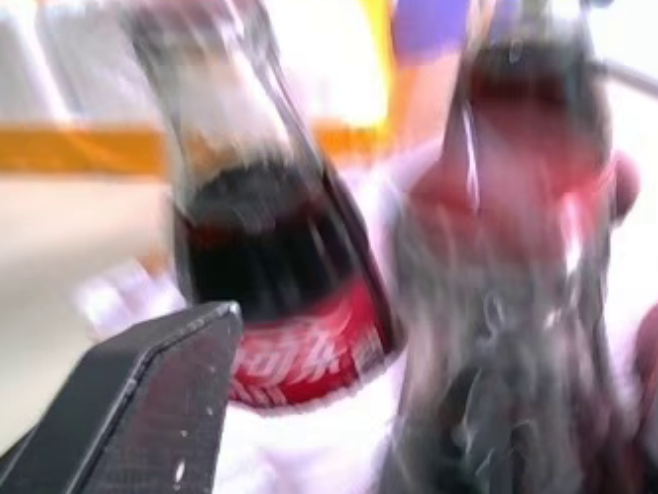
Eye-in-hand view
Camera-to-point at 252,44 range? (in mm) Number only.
167
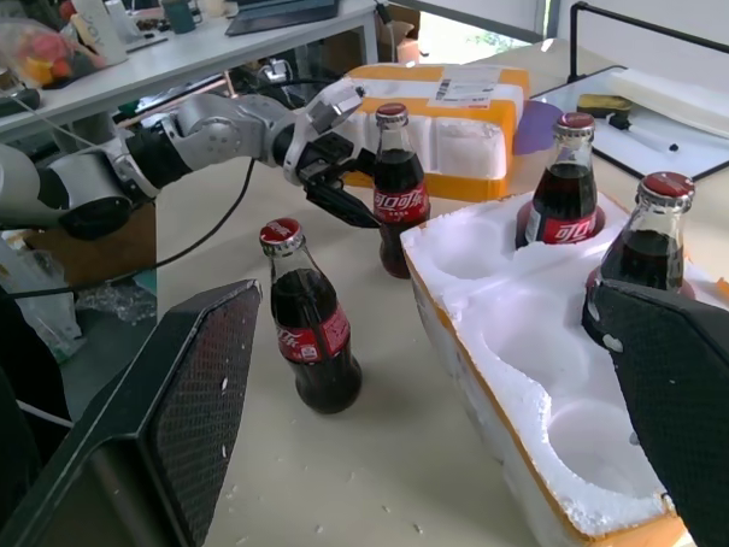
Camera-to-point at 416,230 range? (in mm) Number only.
392
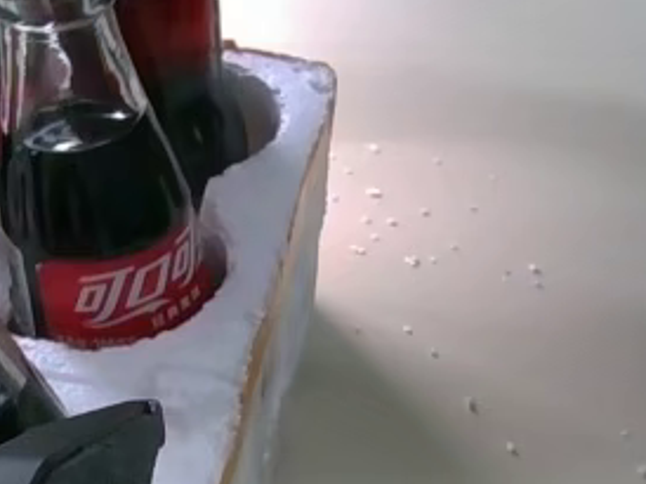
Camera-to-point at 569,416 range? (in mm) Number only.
338
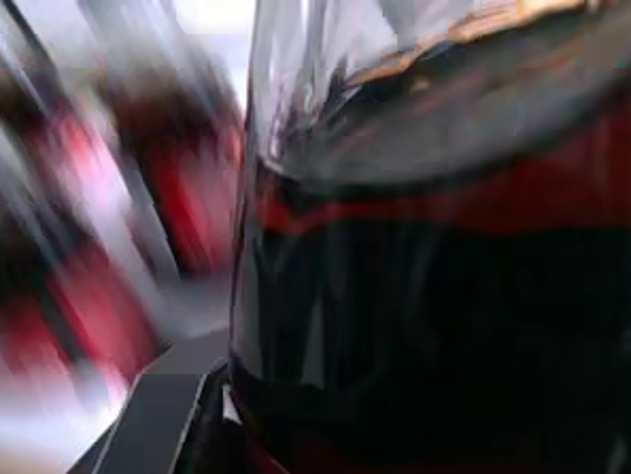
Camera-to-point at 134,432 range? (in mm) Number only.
70
